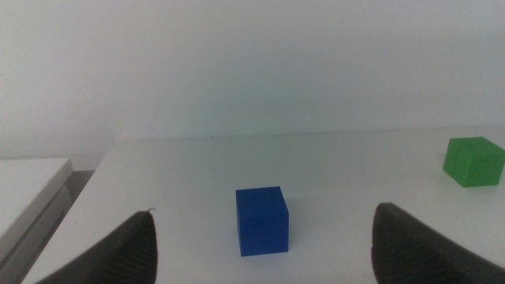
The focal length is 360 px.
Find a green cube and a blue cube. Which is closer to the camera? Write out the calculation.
Green cube: pixel (474, 162), depth ≈ 45.8 cm
Blue cube: pixel (262, 208), depth ≈ 36.0 cm
Compare the depths: 36.0 < 45.8
Closer: blue cube
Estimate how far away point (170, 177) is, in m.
0.52
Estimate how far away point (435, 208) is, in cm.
43.9
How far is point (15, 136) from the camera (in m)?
0.63
